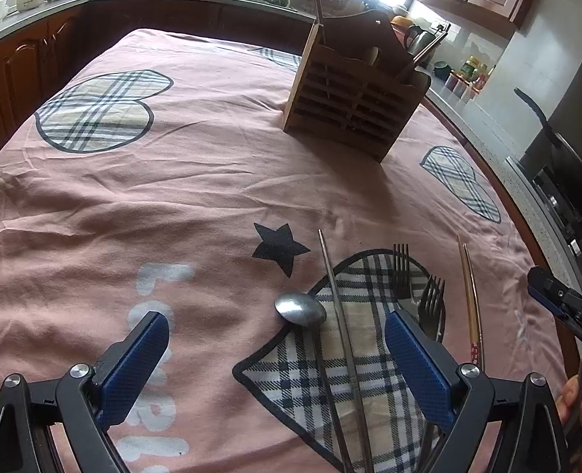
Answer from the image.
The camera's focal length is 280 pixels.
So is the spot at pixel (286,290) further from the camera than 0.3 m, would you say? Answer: No.
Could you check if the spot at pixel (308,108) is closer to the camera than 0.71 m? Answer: Yes.
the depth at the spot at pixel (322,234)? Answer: 0.234 m.
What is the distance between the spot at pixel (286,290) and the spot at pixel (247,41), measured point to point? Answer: 1.390 m.
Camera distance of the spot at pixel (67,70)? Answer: 0.825 m.
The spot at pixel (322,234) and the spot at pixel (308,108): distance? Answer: 0.164 m.
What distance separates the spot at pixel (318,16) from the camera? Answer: 0.250 m.
